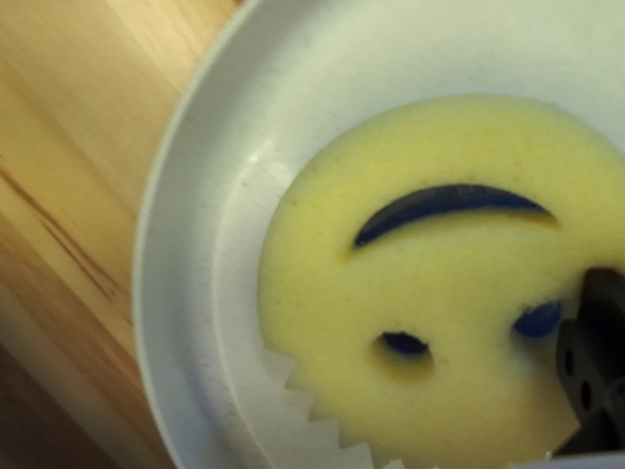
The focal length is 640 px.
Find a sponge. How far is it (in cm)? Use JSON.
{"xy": [438, 273], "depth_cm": 15.5}
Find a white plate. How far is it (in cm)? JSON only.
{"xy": [190, 345], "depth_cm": 20.3}
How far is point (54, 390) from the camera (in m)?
0.226
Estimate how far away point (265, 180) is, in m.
0.190
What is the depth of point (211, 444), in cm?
21.1
